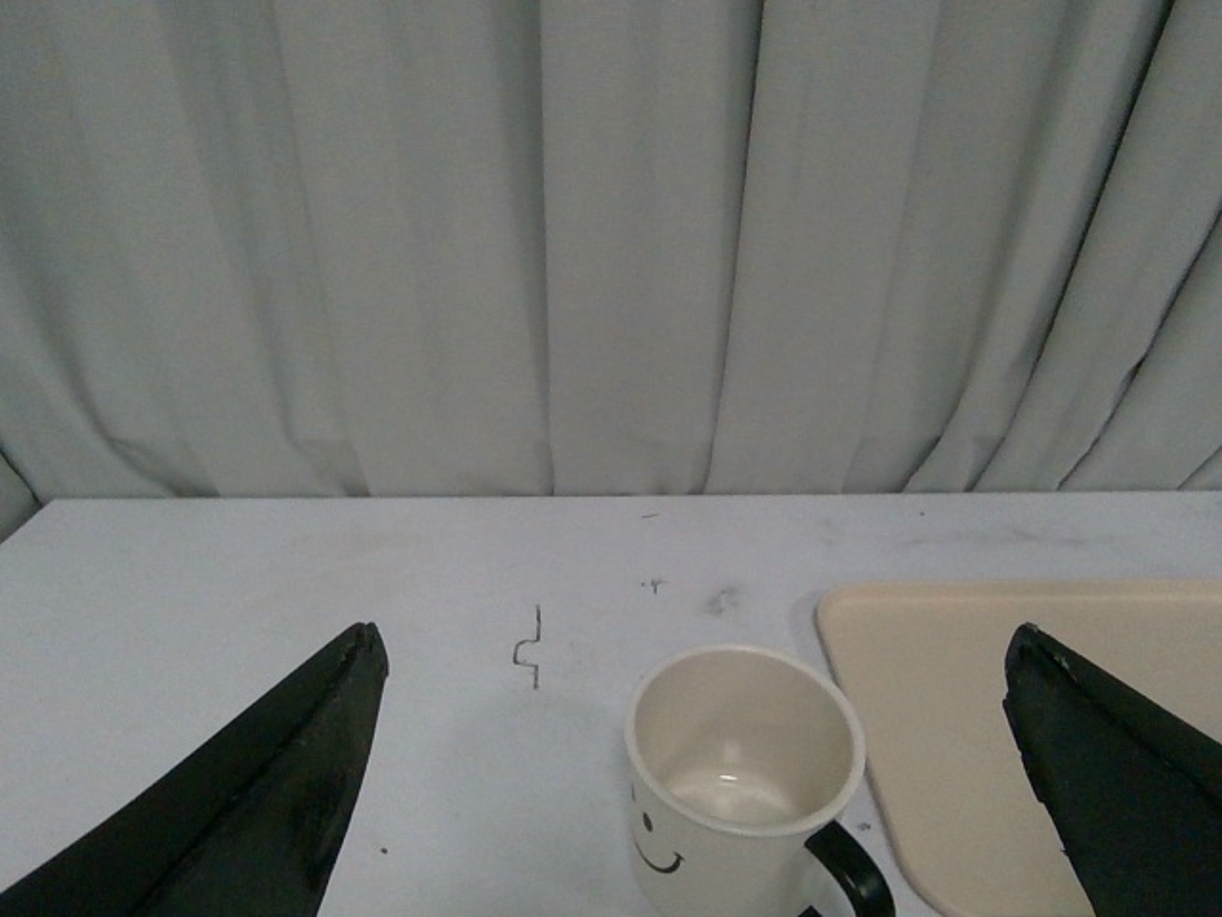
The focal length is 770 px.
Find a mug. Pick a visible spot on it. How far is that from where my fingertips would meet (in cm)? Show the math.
Where the fingertips would meet: at (676, 630), depth ≈ 10.2 cm
Mug: at (745, 740), depth ≈ 37.0 cm
Forward = object depth - fingertip depth = 37.0 - 10.2 = 26.8 cm
Right of the fingertips ≈ 5.7 cm
Down from the fingertips ≈ 11.0 cm
Total distance = √(forward² + right² + down²) = √(26.8² + 5.7² + 11.0²) = 29.5 cm
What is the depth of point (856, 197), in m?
0.452
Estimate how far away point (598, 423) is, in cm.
54.3
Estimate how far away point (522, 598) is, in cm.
49.9
